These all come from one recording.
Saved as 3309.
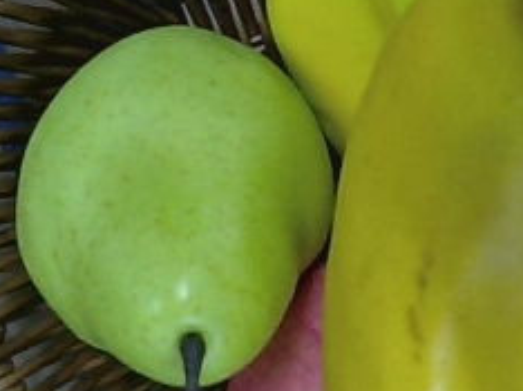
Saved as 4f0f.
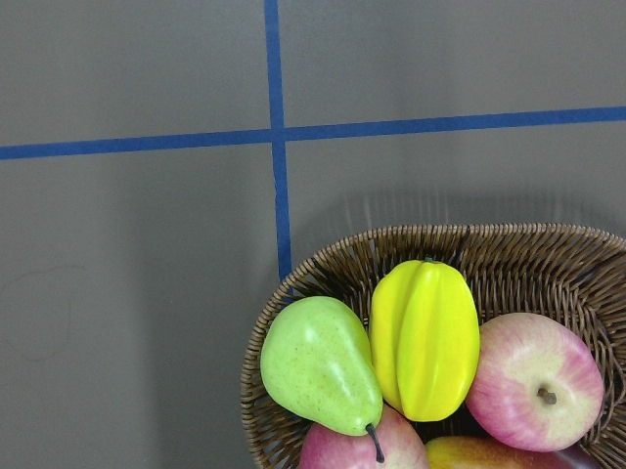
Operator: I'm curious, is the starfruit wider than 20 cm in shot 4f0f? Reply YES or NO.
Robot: NO
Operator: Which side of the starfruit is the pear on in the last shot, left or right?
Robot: left
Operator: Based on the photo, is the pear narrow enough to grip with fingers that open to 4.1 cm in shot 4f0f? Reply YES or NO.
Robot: NO
